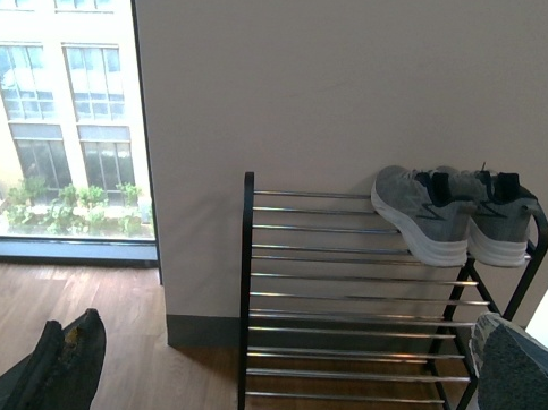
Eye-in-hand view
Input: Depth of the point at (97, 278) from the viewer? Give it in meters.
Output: around 1.322 m
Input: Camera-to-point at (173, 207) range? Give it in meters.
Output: around 0.864 m
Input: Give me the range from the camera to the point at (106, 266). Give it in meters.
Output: around 1.382 m
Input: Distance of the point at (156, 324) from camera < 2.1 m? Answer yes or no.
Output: yes
